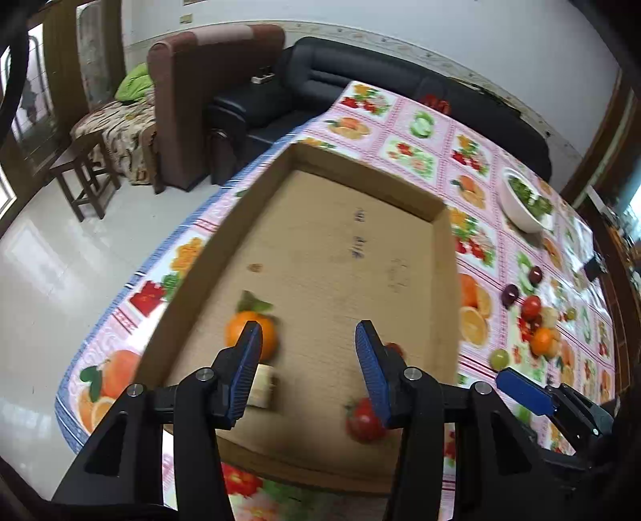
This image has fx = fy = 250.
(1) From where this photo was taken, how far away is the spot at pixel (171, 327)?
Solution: about 0.145 m
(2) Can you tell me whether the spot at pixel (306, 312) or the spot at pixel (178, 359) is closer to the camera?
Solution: the spot at pixel (178, 359)
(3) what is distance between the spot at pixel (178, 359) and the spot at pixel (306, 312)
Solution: about 0.107 m
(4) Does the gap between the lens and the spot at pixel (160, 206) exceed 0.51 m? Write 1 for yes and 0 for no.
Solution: 1
